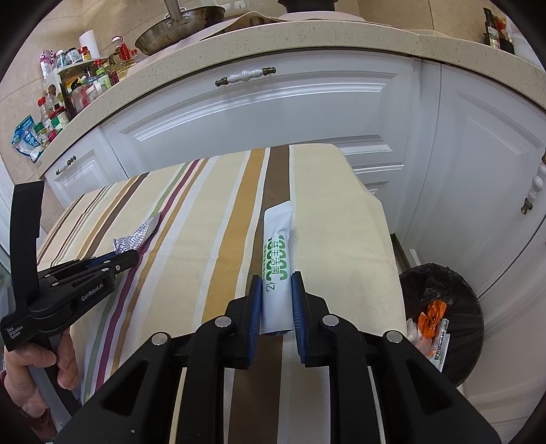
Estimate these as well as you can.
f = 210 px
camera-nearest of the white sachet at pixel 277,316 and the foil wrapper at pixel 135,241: white sachet
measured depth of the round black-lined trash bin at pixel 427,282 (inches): 14.1
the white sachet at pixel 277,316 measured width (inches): 0.6
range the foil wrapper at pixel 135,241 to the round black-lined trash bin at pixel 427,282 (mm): 524
